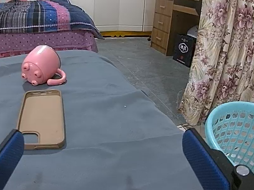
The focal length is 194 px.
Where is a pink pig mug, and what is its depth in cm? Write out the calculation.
Location: (40, 68)
Opposite edges: (42, 44), (44, 84)
Span in pixels = √((44 - 42)² + (84 - 44)²) = 40 px
Physical span ≈ 8.9 cm
Distance = focal length × physical span / span in pixels = 194 × 8.9 / 40 = 43.2 cm
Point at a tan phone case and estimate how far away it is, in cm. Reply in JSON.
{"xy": [42, 118], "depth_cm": 30.7}
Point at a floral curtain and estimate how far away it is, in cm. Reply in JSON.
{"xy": [237, 37], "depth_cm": 77.8}
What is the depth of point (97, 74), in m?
0.470
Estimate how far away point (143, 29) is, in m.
2.982
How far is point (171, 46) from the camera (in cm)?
216.9
